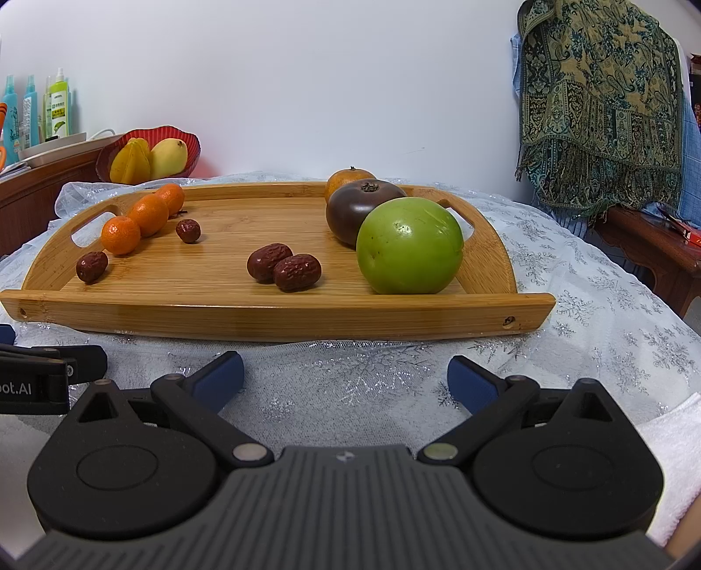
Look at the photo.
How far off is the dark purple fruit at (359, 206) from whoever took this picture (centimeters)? ~23.1 centimetres
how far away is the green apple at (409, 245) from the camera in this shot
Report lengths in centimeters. ~15.8 centimetres
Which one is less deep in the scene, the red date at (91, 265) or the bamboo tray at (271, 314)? The bamboo tray
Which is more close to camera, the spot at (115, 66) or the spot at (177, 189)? The spot at (177, 189)
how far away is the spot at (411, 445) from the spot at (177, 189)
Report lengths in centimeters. ~31.8 centimetres
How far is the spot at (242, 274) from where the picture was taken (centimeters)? ~21.0 centimetres
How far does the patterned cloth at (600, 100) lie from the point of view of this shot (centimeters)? ~48.5 centimetres
